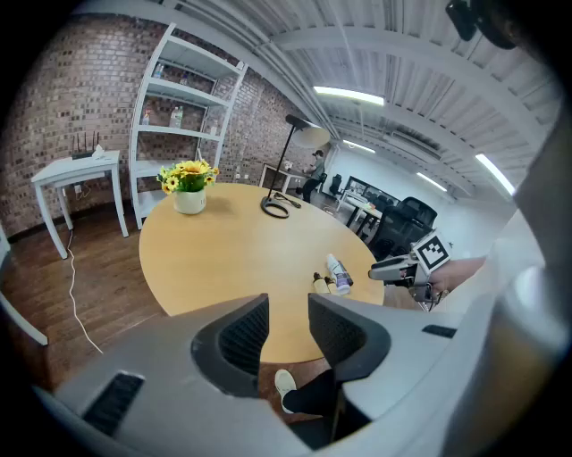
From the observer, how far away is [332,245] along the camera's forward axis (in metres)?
0.581

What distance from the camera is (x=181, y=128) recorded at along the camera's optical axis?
1.328 metres

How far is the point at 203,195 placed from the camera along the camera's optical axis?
44.6 centimetres

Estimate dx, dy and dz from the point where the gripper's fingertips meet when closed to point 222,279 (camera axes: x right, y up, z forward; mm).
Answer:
(-154, -69, 156)

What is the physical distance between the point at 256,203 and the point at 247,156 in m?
2.362

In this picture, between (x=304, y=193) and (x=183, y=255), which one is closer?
(x=183, y=255)

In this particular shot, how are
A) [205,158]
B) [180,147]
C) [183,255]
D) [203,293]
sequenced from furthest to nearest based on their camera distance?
[205,158], [180,147], [183,255], [203,293]

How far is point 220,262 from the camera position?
0.303 metres

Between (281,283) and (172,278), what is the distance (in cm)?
24.8

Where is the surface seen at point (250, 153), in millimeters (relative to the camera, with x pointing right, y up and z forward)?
(-802, 1486, 2595)

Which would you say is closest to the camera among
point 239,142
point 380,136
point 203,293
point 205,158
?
point 203,293

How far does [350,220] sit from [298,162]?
272.4 cm

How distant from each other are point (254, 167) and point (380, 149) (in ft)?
15.670

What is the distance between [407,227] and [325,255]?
0.879 meters

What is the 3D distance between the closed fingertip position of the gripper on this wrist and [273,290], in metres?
0.211

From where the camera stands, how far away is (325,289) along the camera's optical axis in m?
0.299

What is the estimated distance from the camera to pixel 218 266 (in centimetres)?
29.2

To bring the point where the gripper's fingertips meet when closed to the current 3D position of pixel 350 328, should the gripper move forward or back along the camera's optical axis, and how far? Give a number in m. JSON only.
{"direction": "back", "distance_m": 0.051}

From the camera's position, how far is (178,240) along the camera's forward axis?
30.2cm

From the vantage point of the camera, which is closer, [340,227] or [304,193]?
[340,227]

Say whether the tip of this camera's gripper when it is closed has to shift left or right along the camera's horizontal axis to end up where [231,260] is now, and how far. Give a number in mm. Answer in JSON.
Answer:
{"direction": "left", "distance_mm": 154}

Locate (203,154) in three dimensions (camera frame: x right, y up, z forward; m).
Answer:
(-1.380, 1.126, 1.824)

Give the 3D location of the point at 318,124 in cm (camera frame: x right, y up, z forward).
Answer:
(98.8, 332.9, 383.1)

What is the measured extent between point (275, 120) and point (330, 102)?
1.502 metres

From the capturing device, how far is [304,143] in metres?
0.523

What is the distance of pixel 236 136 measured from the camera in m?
2.108

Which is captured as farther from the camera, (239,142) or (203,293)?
(239,142)
